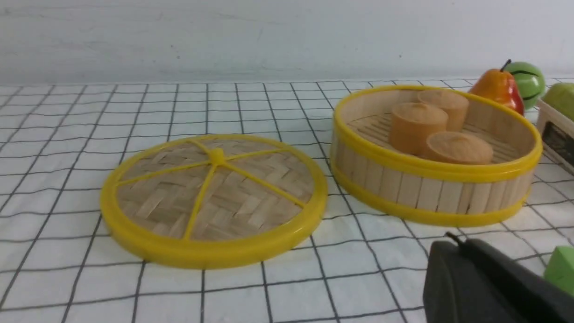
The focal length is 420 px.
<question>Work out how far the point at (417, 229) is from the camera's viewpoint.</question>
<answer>~39.5 centimeters.</answer>
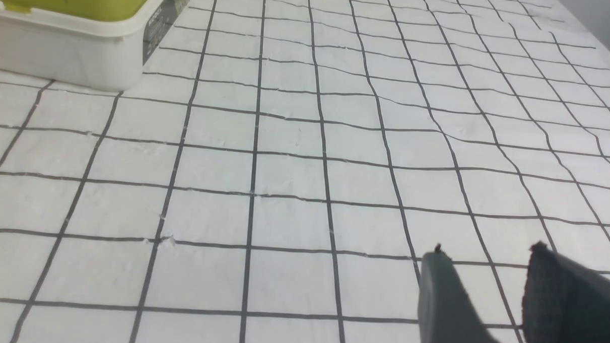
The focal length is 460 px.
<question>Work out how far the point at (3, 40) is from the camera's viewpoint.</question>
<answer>~35.3 centimeters.</answer>
